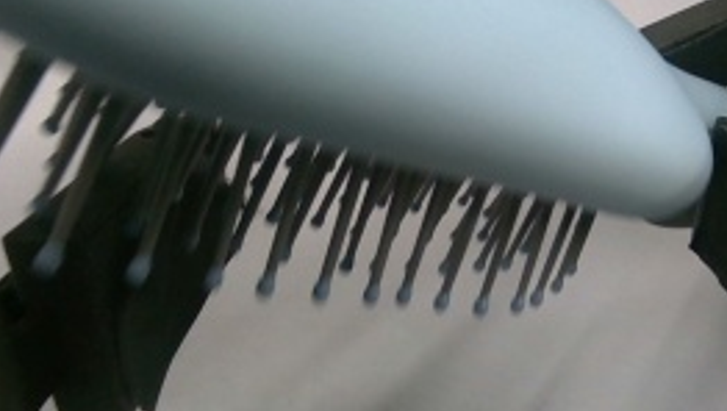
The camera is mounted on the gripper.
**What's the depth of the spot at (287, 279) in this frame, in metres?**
0.173

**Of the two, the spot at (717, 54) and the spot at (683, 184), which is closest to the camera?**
spot at (683, 184)

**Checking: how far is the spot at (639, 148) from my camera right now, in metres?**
0.071

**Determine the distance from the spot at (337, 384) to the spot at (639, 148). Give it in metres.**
0.109

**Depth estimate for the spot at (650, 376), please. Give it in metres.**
0.187

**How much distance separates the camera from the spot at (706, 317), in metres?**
0.211

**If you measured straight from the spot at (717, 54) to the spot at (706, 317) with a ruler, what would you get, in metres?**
0.126

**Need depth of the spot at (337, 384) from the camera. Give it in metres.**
0.157

